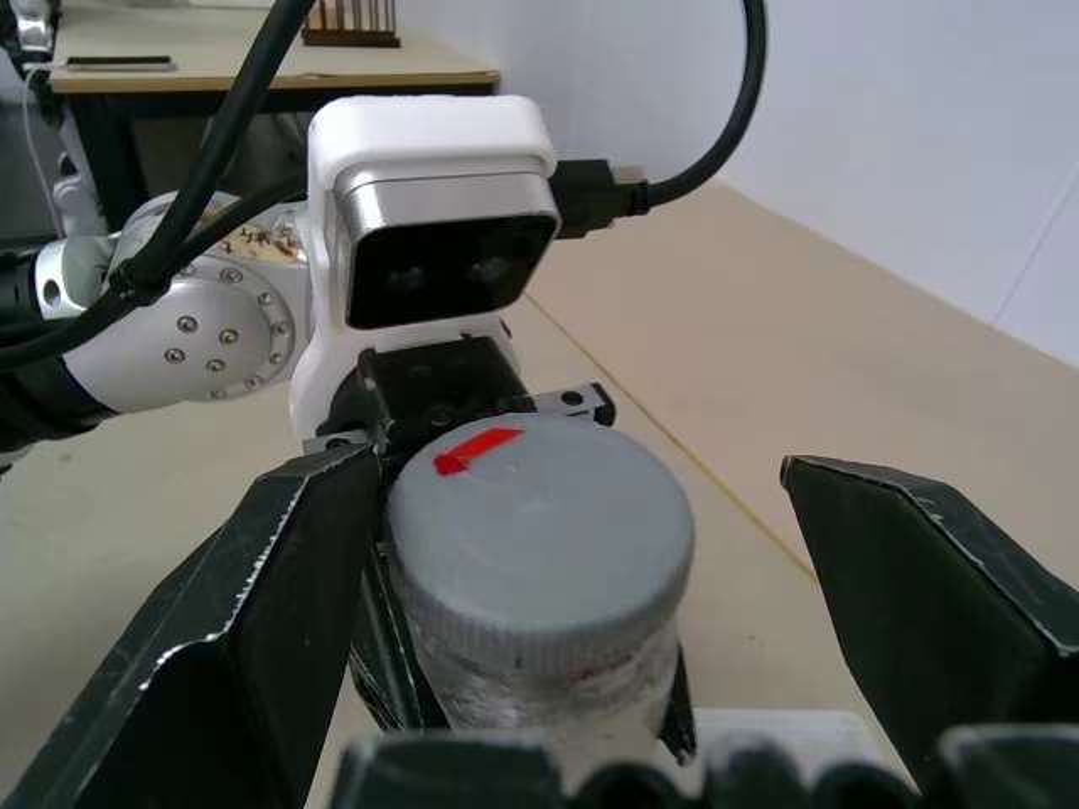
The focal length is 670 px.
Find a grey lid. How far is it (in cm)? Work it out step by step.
Pixel: (540, 516)
Edge pixels: (391, 543), (692, 543)
Apparent span = 692 - 391 = 301 px
Physical span ≈ 4.4 cm
Depth = focal length · physical span / apparent span = 670 · 4.4 / 301 = 9.8 cm
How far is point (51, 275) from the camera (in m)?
0.202
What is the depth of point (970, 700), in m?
0.065
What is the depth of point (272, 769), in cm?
6.4
